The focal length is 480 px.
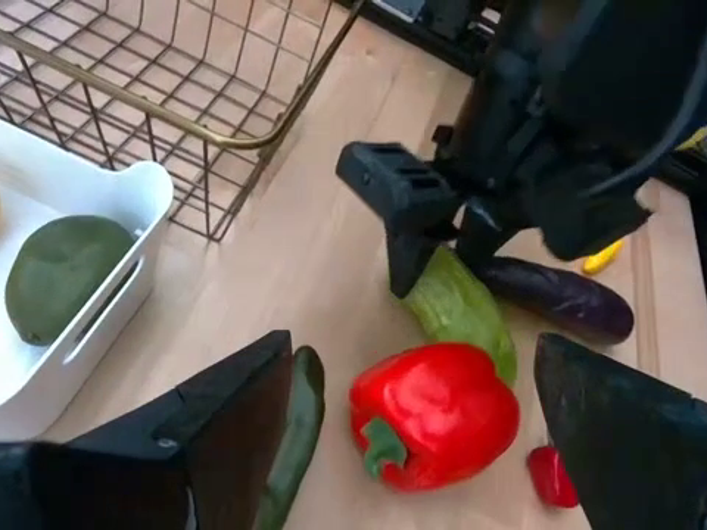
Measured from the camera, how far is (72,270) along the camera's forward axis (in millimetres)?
221

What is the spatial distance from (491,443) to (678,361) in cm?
27.3

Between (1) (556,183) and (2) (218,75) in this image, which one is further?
(2) (218,75)

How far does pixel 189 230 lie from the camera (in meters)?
0.312

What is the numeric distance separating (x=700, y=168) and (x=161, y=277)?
1.992 feet

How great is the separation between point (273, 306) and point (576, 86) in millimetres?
210

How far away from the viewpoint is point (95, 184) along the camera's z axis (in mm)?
254

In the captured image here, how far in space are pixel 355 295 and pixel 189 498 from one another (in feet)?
0.884

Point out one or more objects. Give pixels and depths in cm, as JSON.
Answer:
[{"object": "dark purple toy eggplant", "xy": [560, 295], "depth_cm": 34.7}, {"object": "shiny red toy pepper", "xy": [438, 412], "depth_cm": 23.1}]

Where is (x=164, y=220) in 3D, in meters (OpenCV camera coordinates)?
(-0.090, -0.021, 0.226)

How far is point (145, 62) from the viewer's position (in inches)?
14.77

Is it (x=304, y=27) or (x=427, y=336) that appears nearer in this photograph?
(x=427, y=336)

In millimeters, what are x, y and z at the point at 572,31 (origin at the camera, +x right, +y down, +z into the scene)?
(73, -77, 157)

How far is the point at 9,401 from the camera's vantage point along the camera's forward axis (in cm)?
16.5

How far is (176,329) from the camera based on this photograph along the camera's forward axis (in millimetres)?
277

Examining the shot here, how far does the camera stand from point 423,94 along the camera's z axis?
48.1 centimetres

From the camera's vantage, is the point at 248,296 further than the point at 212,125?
No

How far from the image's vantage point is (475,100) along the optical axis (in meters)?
0.249
